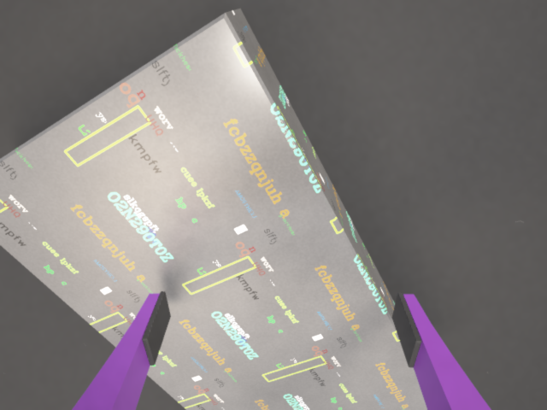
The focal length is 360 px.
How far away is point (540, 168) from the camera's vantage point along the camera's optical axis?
133 mm

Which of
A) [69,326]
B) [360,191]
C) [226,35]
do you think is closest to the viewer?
[226,35]

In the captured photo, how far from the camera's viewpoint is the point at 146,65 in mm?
87

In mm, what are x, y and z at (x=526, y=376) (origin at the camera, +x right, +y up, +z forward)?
(136, -92, 193)

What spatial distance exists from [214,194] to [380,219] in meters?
0.07

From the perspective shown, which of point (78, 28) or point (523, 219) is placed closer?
point (78, 28)

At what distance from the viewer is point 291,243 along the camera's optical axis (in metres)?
0.11

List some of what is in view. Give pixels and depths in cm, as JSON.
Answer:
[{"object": "box", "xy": [209, 235], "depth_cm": 11.1}]

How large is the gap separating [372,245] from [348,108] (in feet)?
0.20

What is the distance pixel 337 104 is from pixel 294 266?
0.185ft

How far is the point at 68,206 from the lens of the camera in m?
0.11

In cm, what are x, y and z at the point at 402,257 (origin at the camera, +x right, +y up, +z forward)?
(5.5, -2.3, 15.5)

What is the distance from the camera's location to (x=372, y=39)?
0.11 metres

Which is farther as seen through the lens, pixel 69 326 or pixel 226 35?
pixel 69 326

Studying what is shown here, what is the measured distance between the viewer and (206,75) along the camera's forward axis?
8.7 centimetres

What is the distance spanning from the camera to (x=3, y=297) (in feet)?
0.57

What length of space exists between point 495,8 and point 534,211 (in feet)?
0.26

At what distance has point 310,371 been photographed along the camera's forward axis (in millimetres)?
143
